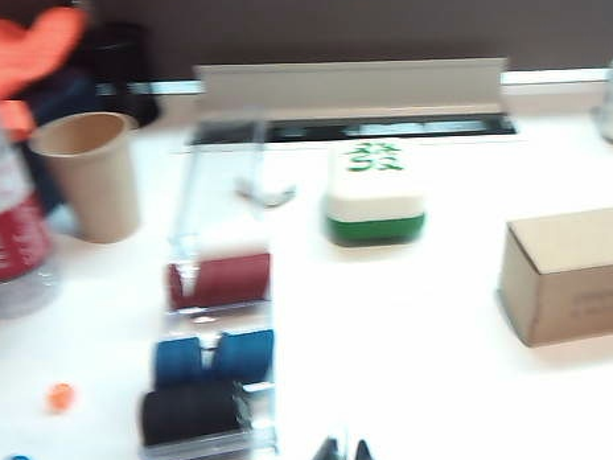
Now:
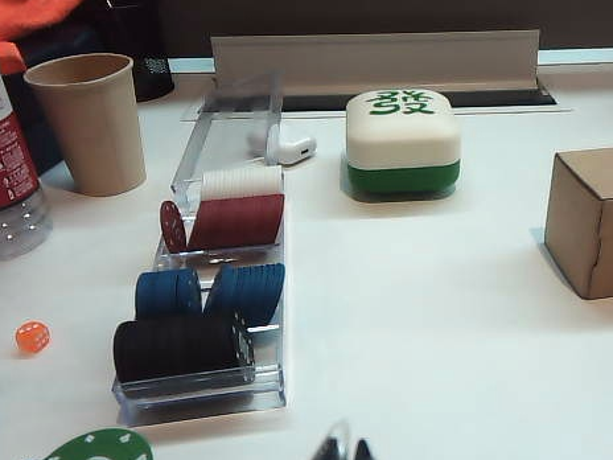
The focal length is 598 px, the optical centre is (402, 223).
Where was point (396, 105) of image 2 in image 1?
[370, 160]
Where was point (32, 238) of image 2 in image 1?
[48, 293]
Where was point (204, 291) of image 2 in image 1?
[205, 351]
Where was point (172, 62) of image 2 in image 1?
[159, 85]
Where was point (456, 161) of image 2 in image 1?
[422, 214]
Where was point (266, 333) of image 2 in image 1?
[260, 391]
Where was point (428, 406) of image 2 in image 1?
[396, 453]
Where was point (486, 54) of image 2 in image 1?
[455, 80]
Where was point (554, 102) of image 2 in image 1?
[514, 131]
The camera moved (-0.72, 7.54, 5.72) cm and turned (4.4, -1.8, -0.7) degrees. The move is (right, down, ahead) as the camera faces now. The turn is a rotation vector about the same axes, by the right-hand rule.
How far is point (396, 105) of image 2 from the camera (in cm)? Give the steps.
Match in image 1: (370, 160)
Lens distortion: small
Corrected for the turn = (370, 160) rotated by (-4.4, 1.8, 0.7) degrees = (389, 206)
Parallax in y = 206 − 105 = 101 px
Pixels from centre = 206 − 223 = -17 px
Depth = (focal length × move down − pixels from centre × move ahead) ÷ parallax = (598 × 7.54 − (-17) × 5.72) ÷ 101 = (4508.92 − (-97.24)) ÷ 101 = 4606.16 ÷ 101 = 45.6 cm
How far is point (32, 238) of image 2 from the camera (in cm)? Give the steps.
Match in image 1: (48, 293)
Lens distortion: small
Corrected for the turn = (48, 293) rotated by (-4.4, 1.8, 0.7) degrees = (68, 334)
Parallax in y = 334 − 238 = 96 px
Pixels from centre = 334 − 223 = 111 px
Depth = (focal length × move down − pixels from centre × move ahead) ÷ parallax = (598 × 7.54 − 111 × 5.72) ÷ 96 = (4508.92 − 634.92) ÷ 96 = 3874 ÷ 96 = 40.4 cm
